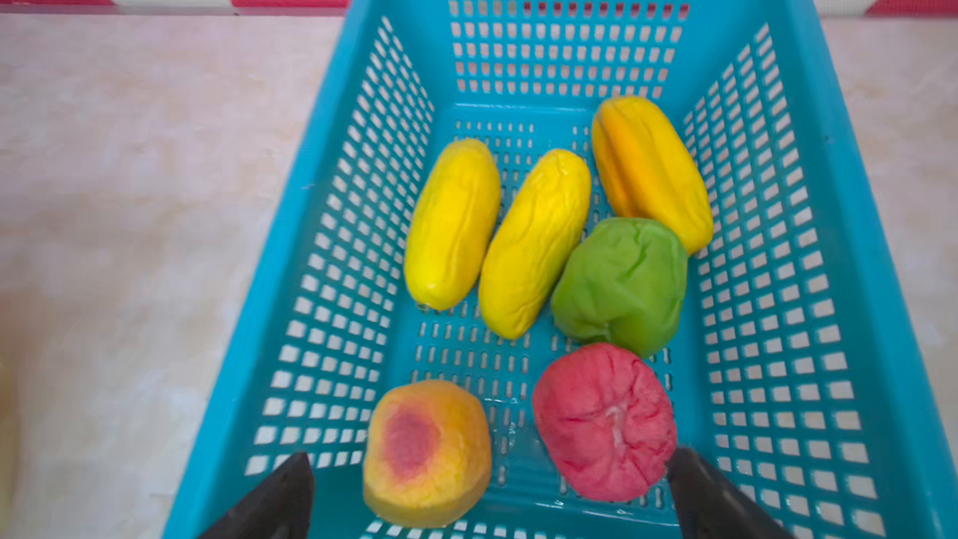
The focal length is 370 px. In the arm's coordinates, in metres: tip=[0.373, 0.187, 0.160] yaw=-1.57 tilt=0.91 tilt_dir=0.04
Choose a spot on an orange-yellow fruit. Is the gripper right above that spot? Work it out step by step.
Orange-yellow fruit: pixel (428, 455)
Where the gripper would land: (502, 464)
Gap right in the image ~ -0.029 m
Gap up in the image ~ 0.004 m
Image right, in the arm's axes = (cos(yaw), sin(yaw)) = (cos(-1.57), sin(-1.57)) = (0.001, -1.000)
Image up, in the arm's axes = (-sin(yaw), cos(yaw)) = (1.000, 0.001)
Move = gap right * image right + gap up * image up = -0.029 * (0.001, -1.000) + 0.004 * (1.000, 0.001) = (0.004, 0.029) m
Goal = tip + move = (0.373, 0.187) + (0.004, 0.029) = (0.377, 0.216) m
Distance to move = sqrt(0.004**2 + 0.029**2) = 0.029 m
Lined up (within 0.02 m)? 0.029 >= 0.02, so no
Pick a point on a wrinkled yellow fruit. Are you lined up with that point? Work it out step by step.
Wrinkled yellow fruit: pixel (538, 235)
Where the gripper would land: (502, 464)
Gap right in the image ~ 0.025 m
Gap up in the image ~ 0.118 m
Image right, in the arm's axes = (cos(yaw), sin(yaw)) = (cos(-1.57), sin(-1.57)) = (0.001, -1.000)
Image up, in the arm's axes = (-sin(yaw), cos(yaw)) = (1.000, 0.001)
Move = gap right * image right + gap up * image up = 0.025 * (0.001, -1.000) + 0.118 * (1.000, 0.001) = (0.118, -0.025) m
Goal = tip + move = (0.373, 0.187) + (0.118, -0.025) = (0.491, 0.162) m
Distance to move = sqrt(0.118**2 + (-0.025)**2) = 0.121 m
Lined up (within 0.02 m)? 0.121 >= 0.02, so no
